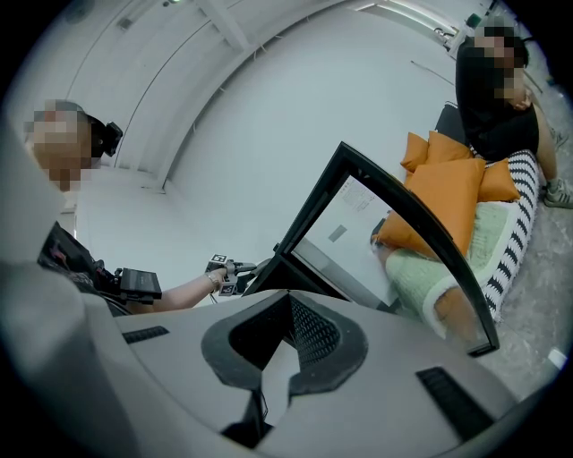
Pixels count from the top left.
What's the z-distance of pixel (x=243, y=142) from the camera in cm? -> 111.0 centimeters.
Pixel (x=200, y=233): how much farther than pixel (x=375, y=114) in cm? -> Around 50.0 centimeters deeper.
How far is pixel (x=226, y=163) from where the picture was taken in cm? -> Pixel (x=226, y=163) sits about 117.1 centimeters away.
